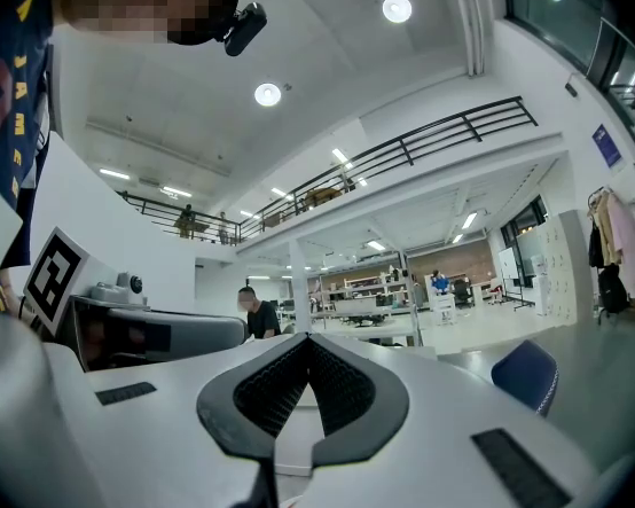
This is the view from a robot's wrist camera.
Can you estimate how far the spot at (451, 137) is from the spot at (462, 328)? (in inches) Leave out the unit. 163.8
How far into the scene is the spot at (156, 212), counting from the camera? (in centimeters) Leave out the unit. 335.1
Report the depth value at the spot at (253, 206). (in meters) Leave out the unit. 6.426
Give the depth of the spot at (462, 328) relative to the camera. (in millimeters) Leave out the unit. 3362
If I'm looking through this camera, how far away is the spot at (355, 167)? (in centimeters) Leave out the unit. 320.3
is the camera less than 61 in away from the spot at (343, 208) No.
